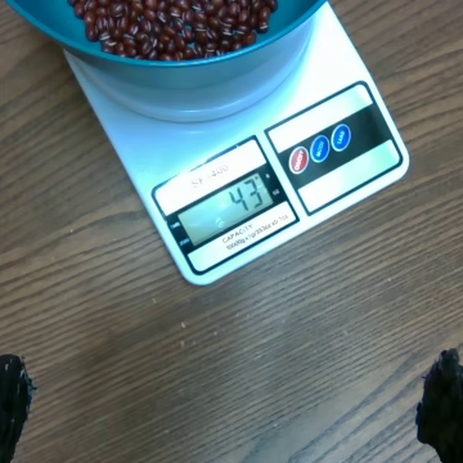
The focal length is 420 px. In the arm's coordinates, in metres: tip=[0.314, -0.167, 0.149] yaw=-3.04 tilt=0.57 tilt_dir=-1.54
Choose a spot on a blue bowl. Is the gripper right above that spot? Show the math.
Blue bowl: at (138, 72)
Going straight down, the gripper lands at: (217, 319)
Offset right in the picture ≈ -0.035 m
Offset up in the picture ≈ 0.104 m
Picture right, in the arm's axes = (cos(yaw), sin(yaw)) = (cos(-3.04), sin(-3.04)) = (-0.995, -0.101)
Picture up, in the arm's axes = (-sin(yaw), cos(yaw)) = (0.101, -0.995)
Move = offset right * picture right + offset up * picture up = -0.035 * (-0.995, -0.101) + 0.104 * (0.101, -0.995) = (0.045, -0.100) m
Goal = tip + move = (0.314, -0.167) + (0.045, -0.100) = (0.359, -0.267) m
Length of the move = sqrt(0.045^2 + (-0.100)^2) = 0.110 m
Lined up (within 0.02 m)? 0.110 >= 0.02, so no
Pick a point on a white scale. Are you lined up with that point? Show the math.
White scale: at (252, 153)
Going straight down, the gripper lands at: (217, 319)
Offset right in the picture ≈ 0.018 m
Offset up in the picture ≈ 0.095 m
Picture right, in the arm's axes = (cos(yaw), sin(yaw)) = (cos(-3.04), sin(-3.04)) = (-0.995, -0.101)
Picture up, in the arm's axes = (-sin(yaw), cos(yaw)) = (0.101, -0.995)
Move = offset right * picture right + offset up * picture up = 0.018 * (-0.995, -0.101) + 0.095 * (0.101, -0.995) = (-0.008, -0.096) m
Goal = tip + move = (0.314, -0.167) + (-0.008, -0.096) = (0.306, -0.263) m
Length of the move = sqrt((-0.008)^2 + (-0.096)^2) = 0.096 m
Lined up (within 0.02 m)? 0.096 >= 0.02, so no
